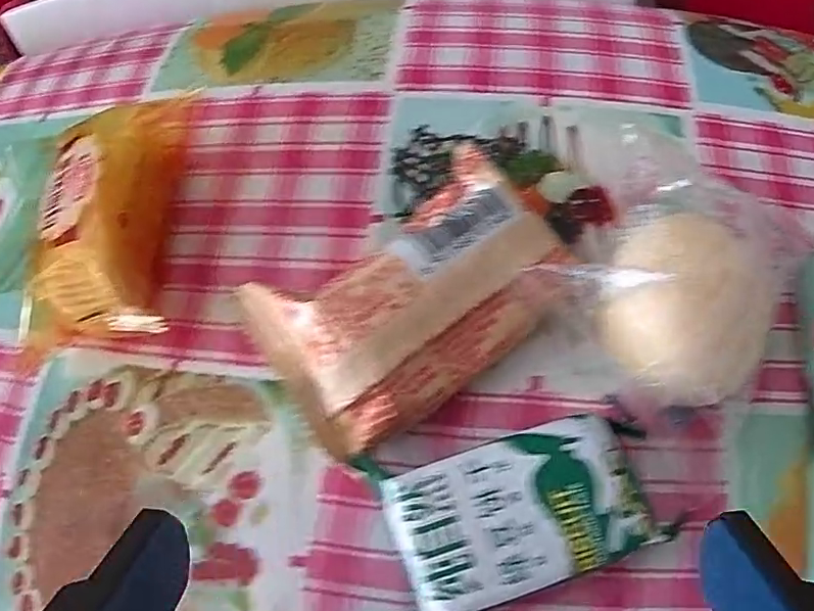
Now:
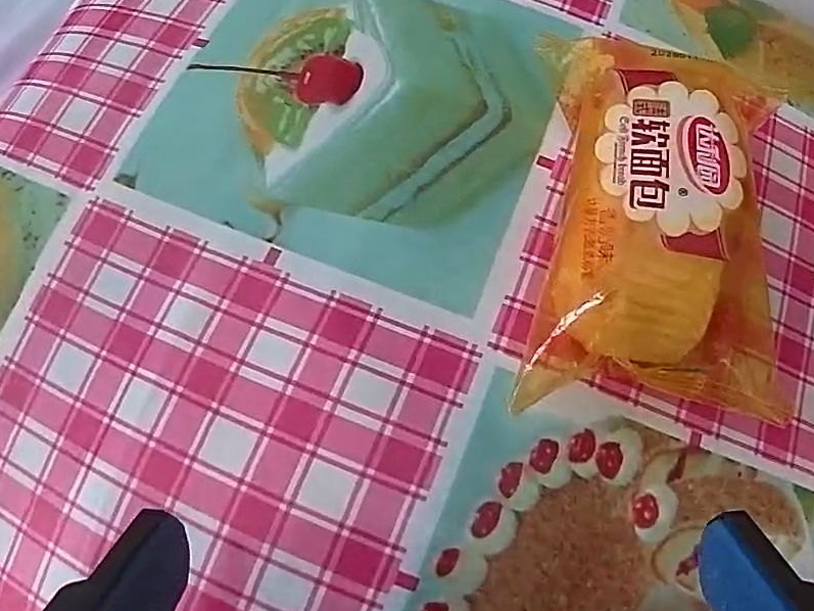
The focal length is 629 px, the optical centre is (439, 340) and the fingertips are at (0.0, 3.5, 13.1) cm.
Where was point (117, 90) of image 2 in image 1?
out of view
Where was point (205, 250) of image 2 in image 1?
out of view
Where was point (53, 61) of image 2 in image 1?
out of view
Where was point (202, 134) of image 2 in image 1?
out of view
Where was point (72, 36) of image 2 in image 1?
out of view
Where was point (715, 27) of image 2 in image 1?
[230, 54]
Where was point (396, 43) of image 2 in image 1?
[21, 175]
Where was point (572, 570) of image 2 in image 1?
[88, 472]
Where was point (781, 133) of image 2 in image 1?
[267, 109]
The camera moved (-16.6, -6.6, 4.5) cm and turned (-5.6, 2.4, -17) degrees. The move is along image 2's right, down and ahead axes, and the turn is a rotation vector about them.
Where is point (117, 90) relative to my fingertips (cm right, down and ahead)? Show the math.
Match in image 1: out of view, so can't triangulate
Depth ≈ 17.3 cm
Right of the camera ≈ -10.4 cm
Down from the camera ≈ -8.1 cm
Offset = (right, down, depth) − fingertips = (-10.4, -8.1, 17.3) − (0.0, 3.5, 13.1) = (-10.4, -11.6, 4.2) cm
Between the fingers? no
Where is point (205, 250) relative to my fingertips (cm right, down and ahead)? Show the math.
Match in image 1: out of view, so can't triangulate
Depth ≈ 16.2 cm
Right of the camera ≈ -6.4 cm
Down from the camera ≈ -2.4 cm
Offset = (right, down, depth) − fingertips = (-6.4, -2.4, 16.2) − (0.0, 3.5, 13.1) = (-6.4, -5.9, 3.1) cm
Between the fingers? no
